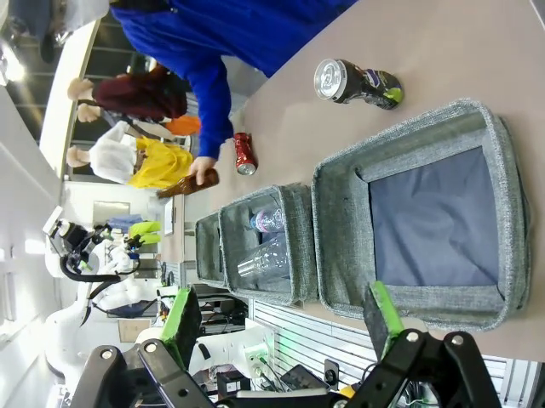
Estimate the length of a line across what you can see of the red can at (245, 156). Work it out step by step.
True size ≈ 12.6 cm
Endpoints: (244, 132), (247, 175)
Size in the image = √((247 - 244)² + (175 - 132)²) = 43 px
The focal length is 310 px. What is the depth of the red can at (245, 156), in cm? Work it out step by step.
Depth = focal length × true size / size in the image = 310 × 12.6 / 43 = 90.8 cm
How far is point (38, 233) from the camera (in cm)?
352.3
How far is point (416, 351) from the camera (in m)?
0.089
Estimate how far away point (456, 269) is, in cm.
32.4
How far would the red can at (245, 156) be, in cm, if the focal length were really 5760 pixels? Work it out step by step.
Depth = focal length × true size / size in the image = 5760 × 12.6 / 43 = 1687.8 cm
